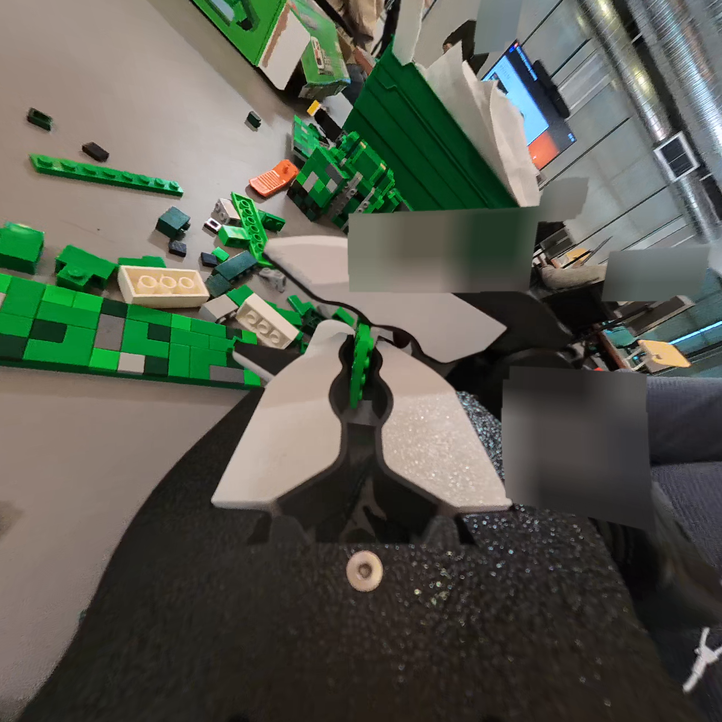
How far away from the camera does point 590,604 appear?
0.162ft

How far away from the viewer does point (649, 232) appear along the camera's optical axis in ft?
16.186

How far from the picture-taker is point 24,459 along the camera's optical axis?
0.299ft

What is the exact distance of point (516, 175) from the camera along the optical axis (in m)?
0.400

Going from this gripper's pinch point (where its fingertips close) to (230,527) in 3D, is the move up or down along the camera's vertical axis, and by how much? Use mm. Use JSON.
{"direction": "down", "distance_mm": 42}

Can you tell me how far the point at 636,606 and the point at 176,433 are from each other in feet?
0.529

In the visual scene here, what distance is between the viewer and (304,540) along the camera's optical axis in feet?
0.188

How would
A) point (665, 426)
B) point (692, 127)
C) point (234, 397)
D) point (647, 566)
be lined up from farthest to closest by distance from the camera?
point (692, 127)
point (665, 426)
point (234, 397)
point (647, 566)

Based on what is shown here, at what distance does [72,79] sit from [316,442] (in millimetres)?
259

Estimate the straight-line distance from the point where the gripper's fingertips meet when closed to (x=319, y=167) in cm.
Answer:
19.0

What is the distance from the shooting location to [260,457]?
0.073 metres

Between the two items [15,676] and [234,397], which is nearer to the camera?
[15,676]

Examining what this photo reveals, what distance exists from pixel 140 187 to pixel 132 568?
0.193 m

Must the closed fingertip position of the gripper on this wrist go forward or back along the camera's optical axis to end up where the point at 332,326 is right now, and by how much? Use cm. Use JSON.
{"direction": "forward", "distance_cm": 3.2}

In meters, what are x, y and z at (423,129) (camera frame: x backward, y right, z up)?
(-0.397, 0.083, 0.304)

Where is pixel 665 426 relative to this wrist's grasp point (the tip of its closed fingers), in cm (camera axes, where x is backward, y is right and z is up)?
(-14.2, 28.7, -7.1)

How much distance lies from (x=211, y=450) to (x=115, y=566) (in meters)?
0.026

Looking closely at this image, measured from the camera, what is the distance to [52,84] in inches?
6.43

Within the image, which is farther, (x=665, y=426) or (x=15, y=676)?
(x=665, y=426)

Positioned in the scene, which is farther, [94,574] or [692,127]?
[692,127]

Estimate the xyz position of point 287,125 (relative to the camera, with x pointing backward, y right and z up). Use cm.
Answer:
(-35.4, -8.5, 27.5)

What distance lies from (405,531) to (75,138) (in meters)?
0.275

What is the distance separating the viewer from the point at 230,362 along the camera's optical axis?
0.146 m

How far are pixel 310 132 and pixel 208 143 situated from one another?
6.19 inches

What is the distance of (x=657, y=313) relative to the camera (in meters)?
1.916

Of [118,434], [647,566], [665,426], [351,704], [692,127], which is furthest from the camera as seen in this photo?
[692,127]

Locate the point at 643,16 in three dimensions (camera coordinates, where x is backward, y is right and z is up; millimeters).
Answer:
(-3327, 3100, 3786)
